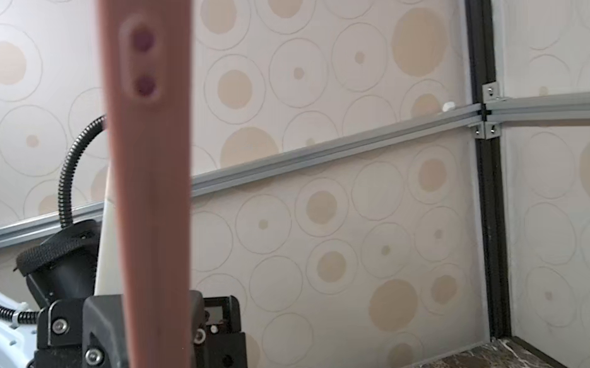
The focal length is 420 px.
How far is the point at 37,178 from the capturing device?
650 mm

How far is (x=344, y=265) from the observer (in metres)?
0.82

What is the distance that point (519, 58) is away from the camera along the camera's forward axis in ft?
2.56

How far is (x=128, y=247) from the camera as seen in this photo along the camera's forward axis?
0.06 meters

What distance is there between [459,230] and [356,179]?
24.6 centimetres

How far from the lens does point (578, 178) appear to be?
0.71m

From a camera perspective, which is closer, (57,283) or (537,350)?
(57,283)

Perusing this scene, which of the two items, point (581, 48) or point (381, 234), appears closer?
point (581, 48)

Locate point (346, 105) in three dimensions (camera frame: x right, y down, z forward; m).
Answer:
(0.085, -0.125, 0.791)

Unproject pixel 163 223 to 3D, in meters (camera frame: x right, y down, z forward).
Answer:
(-0.019, 0.006, 0.060)

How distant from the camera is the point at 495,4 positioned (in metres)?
0.81

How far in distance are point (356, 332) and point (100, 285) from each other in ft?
2.34

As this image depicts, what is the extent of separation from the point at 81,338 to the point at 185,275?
0.15m

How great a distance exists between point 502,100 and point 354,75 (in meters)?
0.25

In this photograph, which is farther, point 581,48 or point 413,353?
point 413,353

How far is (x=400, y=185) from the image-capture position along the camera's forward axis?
2.745 feet

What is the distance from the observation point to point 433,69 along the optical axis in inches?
32.77

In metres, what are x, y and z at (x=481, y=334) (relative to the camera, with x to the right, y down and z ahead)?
(0.392, 0.306, 0.928)

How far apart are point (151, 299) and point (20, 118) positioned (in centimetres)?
71.2

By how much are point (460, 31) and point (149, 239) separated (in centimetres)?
87.8

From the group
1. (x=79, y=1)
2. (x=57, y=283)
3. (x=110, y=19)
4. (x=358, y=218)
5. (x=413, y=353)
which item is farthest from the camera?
(x=413, y=353)

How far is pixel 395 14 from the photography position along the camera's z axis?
0.80 metres

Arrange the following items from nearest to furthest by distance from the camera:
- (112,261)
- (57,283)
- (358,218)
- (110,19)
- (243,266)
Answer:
(110,19)
(112,261)
(57,283)
(243,266)
(358,218)
